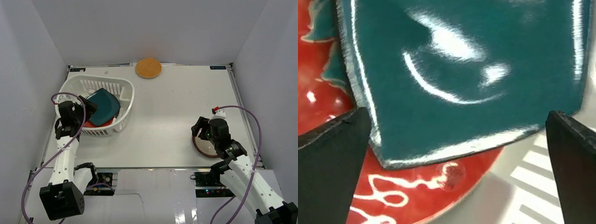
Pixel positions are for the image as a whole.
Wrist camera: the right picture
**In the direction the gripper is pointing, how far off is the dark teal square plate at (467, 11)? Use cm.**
9.0 cm forward.

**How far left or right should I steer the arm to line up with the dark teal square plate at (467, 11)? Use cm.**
Looks like 0.4 cm right.

